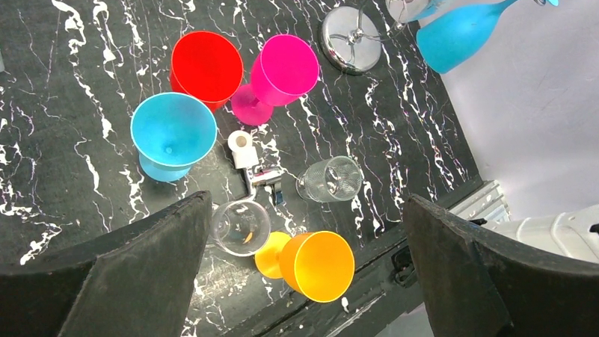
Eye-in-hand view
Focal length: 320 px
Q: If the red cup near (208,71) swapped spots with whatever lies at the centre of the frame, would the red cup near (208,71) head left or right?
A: right
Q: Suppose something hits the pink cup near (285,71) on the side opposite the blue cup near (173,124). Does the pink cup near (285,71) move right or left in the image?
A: left
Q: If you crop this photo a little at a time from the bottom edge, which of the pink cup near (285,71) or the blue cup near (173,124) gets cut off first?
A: the blue cup
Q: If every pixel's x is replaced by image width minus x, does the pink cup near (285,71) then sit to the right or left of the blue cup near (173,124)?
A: left
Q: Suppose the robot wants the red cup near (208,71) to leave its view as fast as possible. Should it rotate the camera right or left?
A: right
